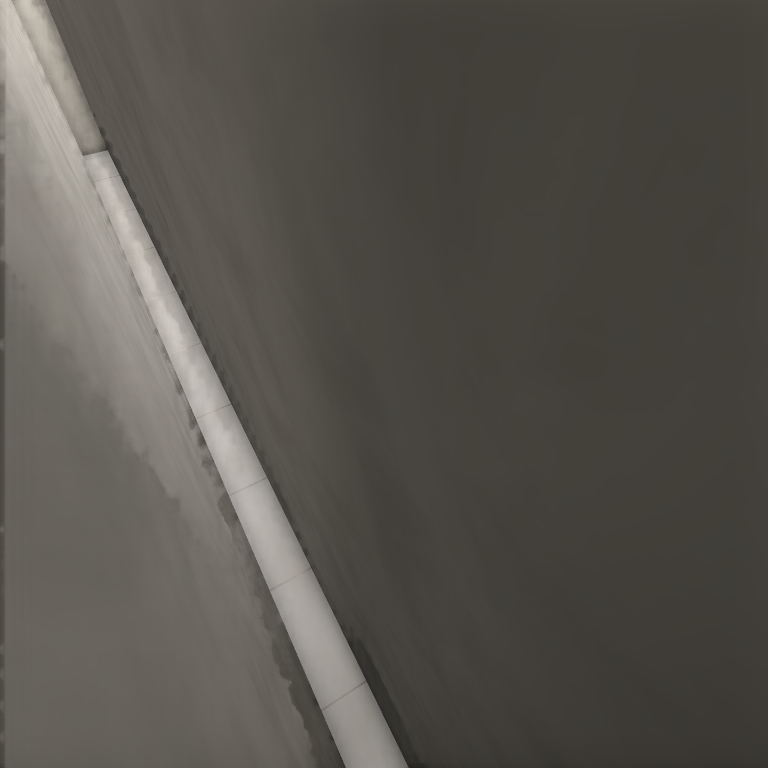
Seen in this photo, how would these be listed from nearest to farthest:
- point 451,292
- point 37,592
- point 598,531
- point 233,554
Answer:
point 37,592 < point 598,531 < point 451,292 < point 233,554

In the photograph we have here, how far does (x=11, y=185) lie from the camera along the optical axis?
204mm

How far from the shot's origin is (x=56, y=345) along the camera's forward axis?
0.159 m

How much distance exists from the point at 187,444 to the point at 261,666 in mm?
327

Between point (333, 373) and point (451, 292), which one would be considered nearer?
point (451, 292)

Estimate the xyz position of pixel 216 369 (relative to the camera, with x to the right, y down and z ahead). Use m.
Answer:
(-0.543, -0.047, 1.632)

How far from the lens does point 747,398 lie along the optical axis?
9.2 centimetres

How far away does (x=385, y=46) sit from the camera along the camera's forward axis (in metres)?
0.147

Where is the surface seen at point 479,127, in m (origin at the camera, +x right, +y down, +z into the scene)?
(0.024, -0.064, 0.126)

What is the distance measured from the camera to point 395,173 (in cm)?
17.0

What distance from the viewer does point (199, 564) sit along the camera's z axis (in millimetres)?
258

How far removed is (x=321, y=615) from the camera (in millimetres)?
1290

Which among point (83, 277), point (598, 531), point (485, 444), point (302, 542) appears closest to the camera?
point (598, 531)

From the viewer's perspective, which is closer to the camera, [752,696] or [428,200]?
[752,696]

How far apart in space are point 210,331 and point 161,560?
1.105m

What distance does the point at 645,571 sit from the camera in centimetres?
13.7

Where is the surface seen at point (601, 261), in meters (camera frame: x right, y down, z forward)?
(0.047, -0.027, 0.109)

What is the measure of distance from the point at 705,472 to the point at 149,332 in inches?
39.77

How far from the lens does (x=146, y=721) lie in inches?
3.78

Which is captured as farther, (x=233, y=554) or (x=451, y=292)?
(x=233, y=554)

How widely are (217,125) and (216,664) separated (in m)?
0.341

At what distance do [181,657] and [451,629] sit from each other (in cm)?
23.8

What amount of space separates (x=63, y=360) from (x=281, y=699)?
0.317 m
